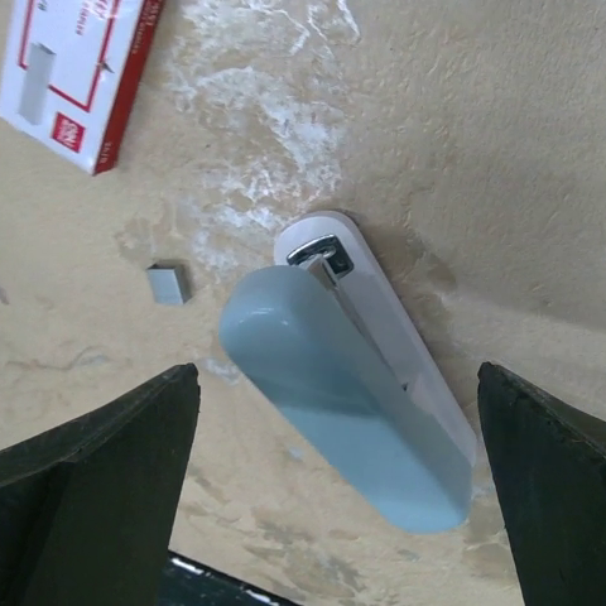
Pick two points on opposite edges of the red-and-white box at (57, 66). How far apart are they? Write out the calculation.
True size ≈ 4.1 cm
Endpoints: (7, 52), (137, 89)
Size in the image = √((137 - 7)² + (89 - 52)²) = 135 px
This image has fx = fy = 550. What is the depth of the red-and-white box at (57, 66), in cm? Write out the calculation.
Depth = focal length · true size / size in the image = 550 · 4.1 / 135 = 16.7 cm
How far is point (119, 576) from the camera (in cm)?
9.7
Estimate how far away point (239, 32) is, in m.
0.156
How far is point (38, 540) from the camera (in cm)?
7.1
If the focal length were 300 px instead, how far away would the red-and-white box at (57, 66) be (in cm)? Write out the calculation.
Depth = focal length · true size / size in the image = 300 · 4.1 / 135 = 9.1 cm
